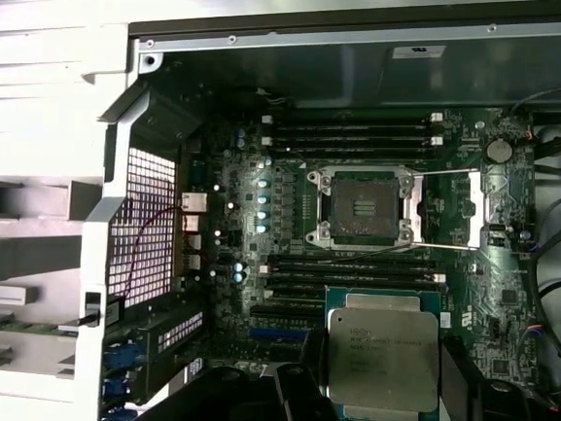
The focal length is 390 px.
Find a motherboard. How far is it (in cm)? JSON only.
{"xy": [309, 202], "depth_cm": 33.7}
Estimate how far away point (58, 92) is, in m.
0.407
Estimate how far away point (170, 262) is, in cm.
31.7
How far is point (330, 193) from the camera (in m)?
0.333
